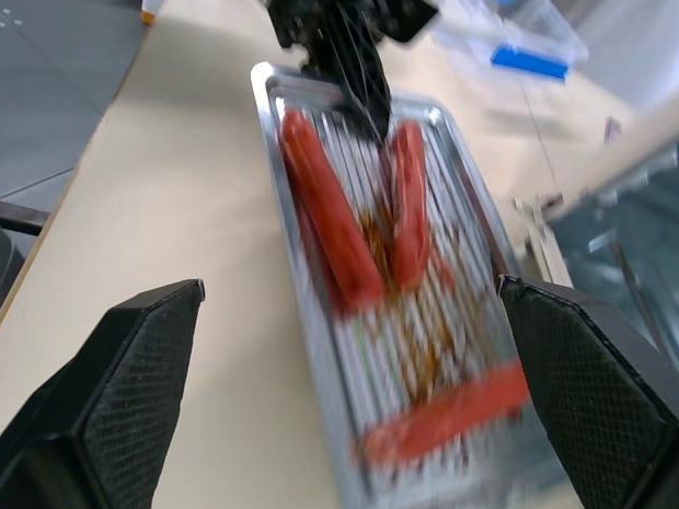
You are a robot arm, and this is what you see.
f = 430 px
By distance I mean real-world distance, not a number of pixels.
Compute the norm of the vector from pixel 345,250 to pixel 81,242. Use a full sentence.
From pixel 345,250 to pixel 81,242 it is 11.9 cm.

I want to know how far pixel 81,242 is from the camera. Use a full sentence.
From the viewpoint of this photo, pixel 81,242 is 19.1 cm away.

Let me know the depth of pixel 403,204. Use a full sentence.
The range from the camera to pixel 403,204 is 20.8 cm.

